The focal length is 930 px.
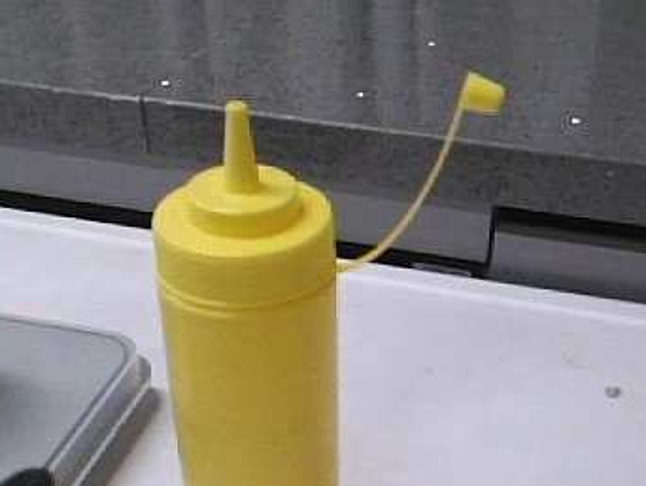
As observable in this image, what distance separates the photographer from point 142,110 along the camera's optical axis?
23.53 inches

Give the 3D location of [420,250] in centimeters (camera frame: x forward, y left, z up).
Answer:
(59.8, -6.3, -0.5)

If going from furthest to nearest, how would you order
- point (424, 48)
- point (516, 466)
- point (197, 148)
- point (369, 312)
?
1. point (424, 48)
2. point (197, 148)
3. point (369, 312)
4. point (516, 466)

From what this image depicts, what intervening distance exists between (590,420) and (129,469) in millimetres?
231

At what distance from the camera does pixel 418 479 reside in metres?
0.435

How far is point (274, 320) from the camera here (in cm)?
29.9

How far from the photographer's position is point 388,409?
18.86 inches

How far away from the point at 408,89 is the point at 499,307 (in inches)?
6.13

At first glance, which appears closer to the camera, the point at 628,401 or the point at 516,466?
the point at 516,466

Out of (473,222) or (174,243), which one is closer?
(174,243)

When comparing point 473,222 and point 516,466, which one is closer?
point 516,466

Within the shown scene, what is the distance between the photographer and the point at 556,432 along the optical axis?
46.2cm

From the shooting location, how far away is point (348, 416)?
1.553ft

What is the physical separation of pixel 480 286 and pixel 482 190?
0.219 feet

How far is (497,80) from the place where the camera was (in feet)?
2.031

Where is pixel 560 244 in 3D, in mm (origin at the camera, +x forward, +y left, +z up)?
(566, -146, -1)

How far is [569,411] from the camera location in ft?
1.558

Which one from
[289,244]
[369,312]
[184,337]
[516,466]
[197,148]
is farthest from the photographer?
[197,148]

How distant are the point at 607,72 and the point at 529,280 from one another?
160 mm

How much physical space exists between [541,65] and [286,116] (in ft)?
0.635

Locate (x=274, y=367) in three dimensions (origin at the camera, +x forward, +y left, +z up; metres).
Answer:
(0.308, 0.016, -0.041)

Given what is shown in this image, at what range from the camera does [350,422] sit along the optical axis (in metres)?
0.471

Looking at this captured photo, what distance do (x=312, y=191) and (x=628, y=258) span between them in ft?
0.987
